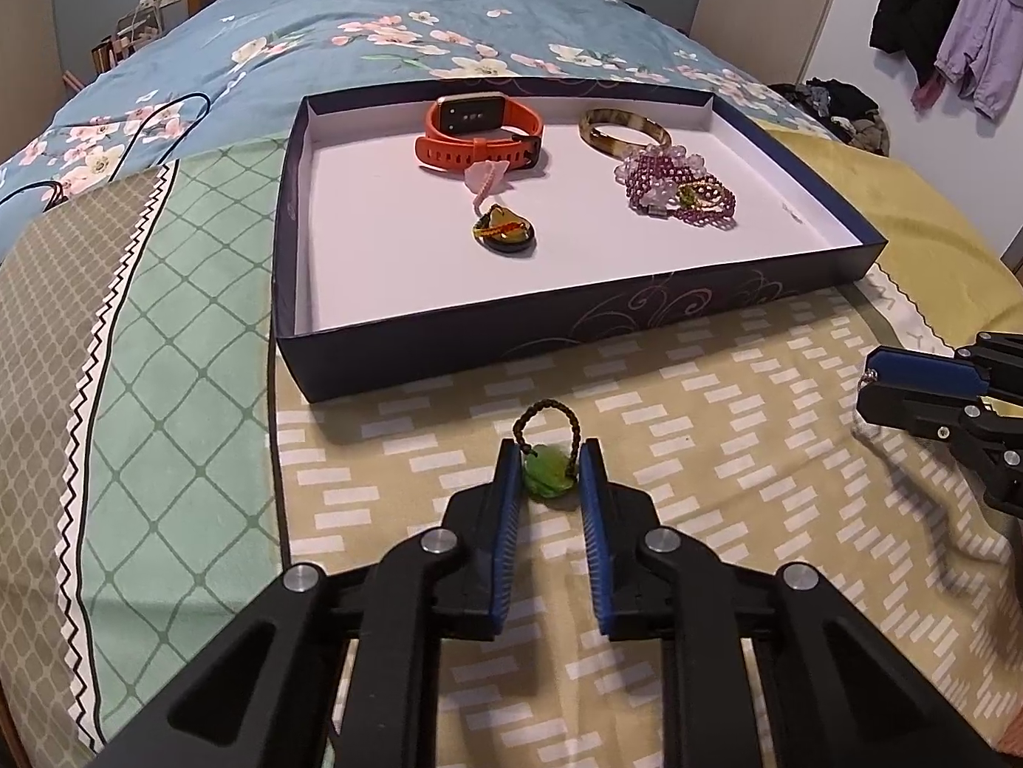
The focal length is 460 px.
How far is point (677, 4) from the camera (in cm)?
200.8
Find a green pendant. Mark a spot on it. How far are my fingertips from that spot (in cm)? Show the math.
Where the fingertips would meet: pixel (546, 457), depth ≈ 13.1 cm
Green pendant: pixel (543, 468), depth ≈ 12.5 cm
Forward = object depth − fingertip depth = 12.5 − 13.1 = -0.6 cm
Right of the fingertips ≈ -0.1 cm
Down from the fingertips ≈ 0.2 cm
Total distance = √(forward² + right² + down²) = √((-0.6)² + (-0.1)² + 0.2²) = 0.6 cm
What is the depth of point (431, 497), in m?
0.119
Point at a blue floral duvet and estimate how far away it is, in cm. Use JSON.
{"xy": [269, 24], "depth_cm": 59.0}
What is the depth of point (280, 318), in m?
0.113
